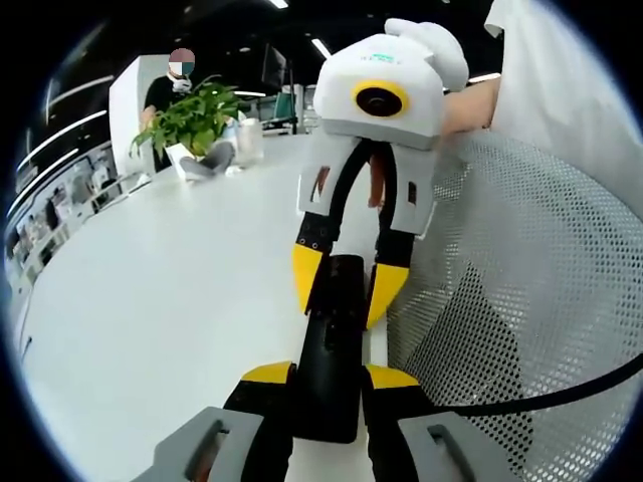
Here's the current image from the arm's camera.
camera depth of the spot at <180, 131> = 40.4 cm.
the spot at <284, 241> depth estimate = 24.1 cm.
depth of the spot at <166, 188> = 49.0 cm.
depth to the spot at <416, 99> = 7.4 cm.
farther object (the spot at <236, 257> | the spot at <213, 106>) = The spot at <213, 106>.
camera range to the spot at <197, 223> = 28.5 cm.
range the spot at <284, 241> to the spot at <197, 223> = 16.9 cm.
